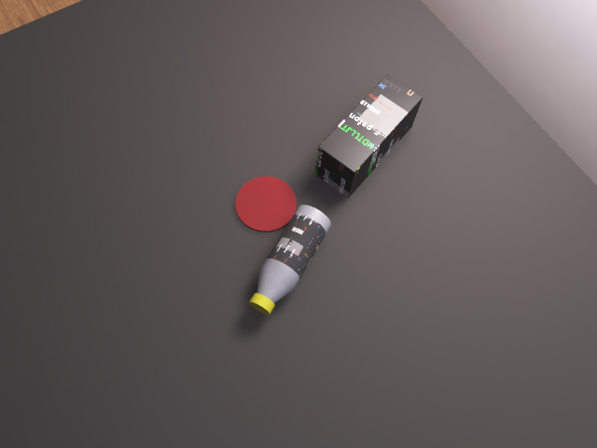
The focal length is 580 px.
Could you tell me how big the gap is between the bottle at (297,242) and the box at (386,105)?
6 centimeters
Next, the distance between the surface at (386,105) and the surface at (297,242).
23 centimeters
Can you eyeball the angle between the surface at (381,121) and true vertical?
90 deg
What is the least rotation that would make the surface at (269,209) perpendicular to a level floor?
90 deg
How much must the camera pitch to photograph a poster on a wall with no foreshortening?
66 deg
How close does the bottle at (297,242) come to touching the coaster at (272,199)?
1 centimeter
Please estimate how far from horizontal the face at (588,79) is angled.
90 deg
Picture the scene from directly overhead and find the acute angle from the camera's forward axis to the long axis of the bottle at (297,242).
25 deg
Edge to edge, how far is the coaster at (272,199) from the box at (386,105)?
4 centimeters
